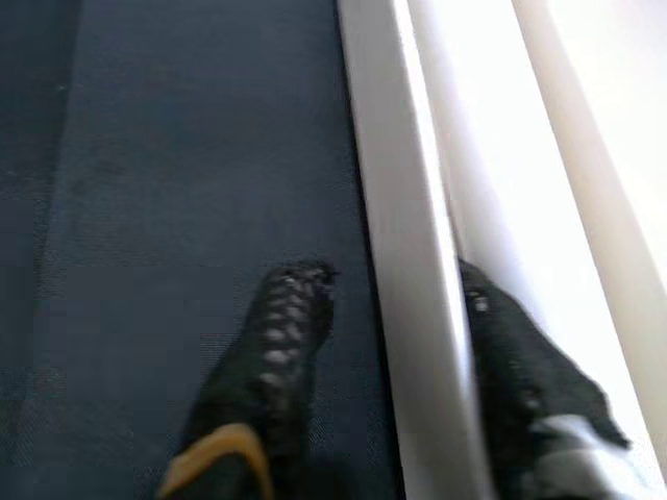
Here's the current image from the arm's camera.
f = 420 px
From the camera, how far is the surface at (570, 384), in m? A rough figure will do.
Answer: 0.06 m.
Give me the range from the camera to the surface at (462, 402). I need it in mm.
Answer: 67 mm.
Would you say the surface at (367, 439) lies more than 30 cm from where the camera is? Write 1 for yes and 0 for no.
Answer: 0
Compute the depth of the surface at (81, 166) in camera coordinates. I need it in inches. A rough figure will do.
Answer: 6 in.
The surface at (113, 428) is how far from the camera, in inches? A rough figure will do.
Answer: 5 in.
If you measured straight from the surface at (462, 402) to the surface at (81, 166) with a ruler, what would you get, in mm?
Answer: 165 mm.
